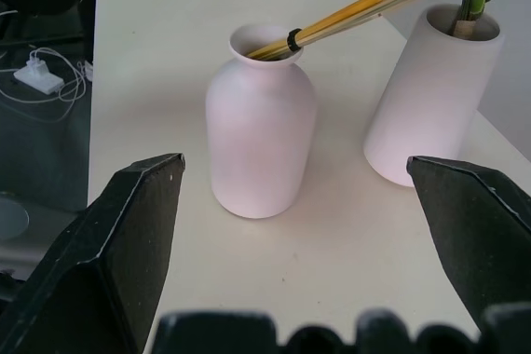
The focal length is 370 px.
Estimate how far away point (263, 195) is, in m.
0.27
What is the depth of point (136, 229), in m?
0.07
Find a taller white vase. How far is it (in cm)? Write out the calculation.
Pixel: (428, 93)
Edges: (390, 77), (474, 113)
Size in pixels = √((474 - 390)² + (113 - 77)²) = 91 px
Real size ≈ 7.0 cm
Depth = focal length × real size / size in pixels = 370 × 7.0 / 91 = 28.5 cm
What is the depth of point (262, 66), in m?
0.21
